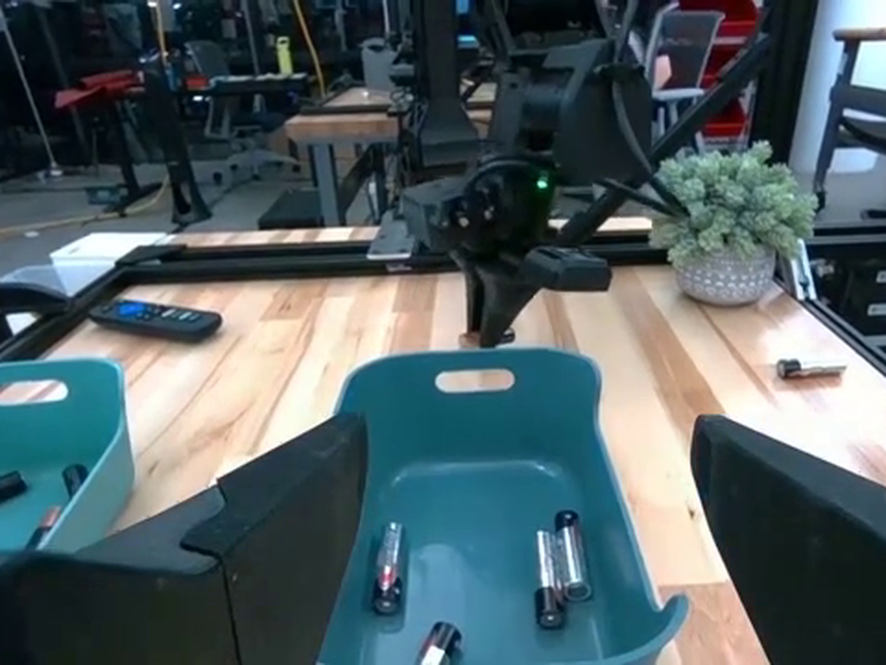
Question: On which side, left or right, of the fingers is the small cylinder located at (574, 573)?
(A) right (B) left
Answer: A

Question: Is the separation between the teal bin located at (488, 459) and the tool tip below 50 cm?
(A) Yes (B) No
Answer: A

Question: In the direction the fingers point, how far is the small cylinder located at (574, 573) ahead of the jaws?
(A) 9.2 cm (B) 14.1 cm
Answer: B

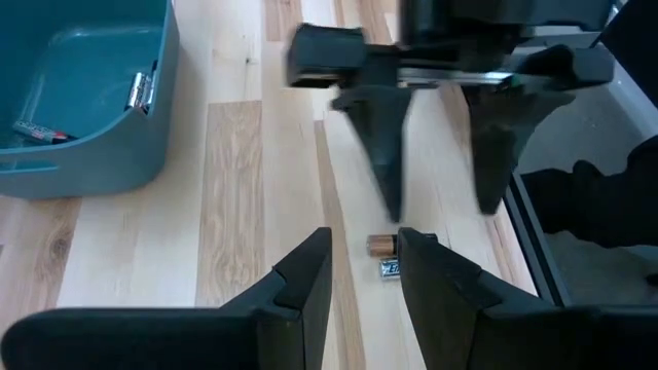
Question: On which side, left or right, of the fingers is the copper-topped battery located at (382, 243)?
(A) left (B) right
Answer: B

Question: Is the separation between the teal bin located at (78, 44) and the tool tip below 15 cm?
(A) Yes (B) No
Answer: B

Question: In the direction the fingers point, how far is the copper-topped battery located at (382, 243) ahead of the jaws?
(A) 11.0 cm (B) 3.7 cm (C) 2.2 cm (D) 6.4 cm
Answer: A

